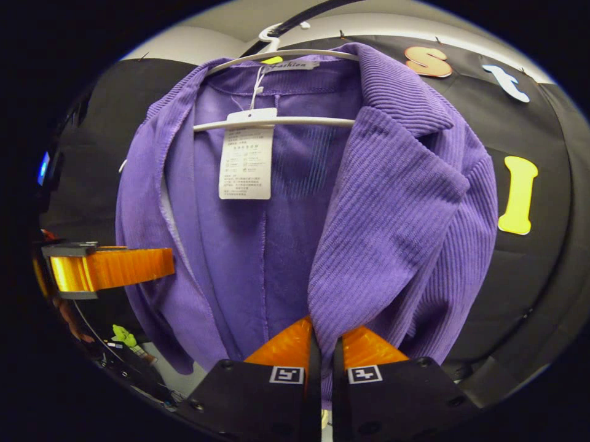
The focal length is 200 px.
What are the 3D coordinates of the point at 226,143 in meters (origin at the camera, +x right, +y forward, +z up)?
(-0.061, 0.150, 0.075)

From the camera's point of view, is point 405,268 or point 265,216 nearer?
point 405,268

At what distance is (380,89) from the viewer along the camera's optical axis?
83 mm

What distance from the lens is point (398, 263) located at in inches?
3.50

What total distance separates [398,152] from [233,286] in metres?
0.194

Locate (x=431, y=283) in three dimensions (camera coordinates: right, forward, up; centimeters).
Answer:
(8.7, 9.8, -4.6)

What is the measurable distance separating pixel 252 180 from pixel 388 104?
0.116 m

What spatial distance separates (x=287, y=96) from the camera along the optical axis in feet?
0.440

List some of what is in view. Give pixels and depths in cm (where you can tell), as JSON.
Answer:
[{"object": "white paper tag", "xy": [245, 160], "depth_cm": 15.1}, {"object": "jacket", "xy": [396, 209], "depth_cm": 8.7}, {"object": "hanger", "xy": [273, 123]}]

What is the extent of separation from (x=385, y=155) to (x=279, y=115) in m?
0.101

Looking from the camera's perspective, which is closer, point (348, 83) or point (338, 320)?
point (338, 320)

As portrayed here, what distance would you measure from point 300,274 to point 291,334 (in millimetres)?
74

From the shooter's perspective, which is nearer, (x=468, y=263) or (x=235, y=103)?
(x=468, y=263)

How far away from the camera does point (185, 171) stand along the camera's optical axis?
0.512ft

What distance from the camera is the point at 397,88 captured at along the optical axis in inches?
3.18

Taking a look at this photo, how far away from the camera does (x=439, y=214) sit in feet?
0.265

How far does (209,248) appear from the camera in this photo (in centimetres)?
17.9

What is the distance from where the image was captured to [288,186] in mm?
154
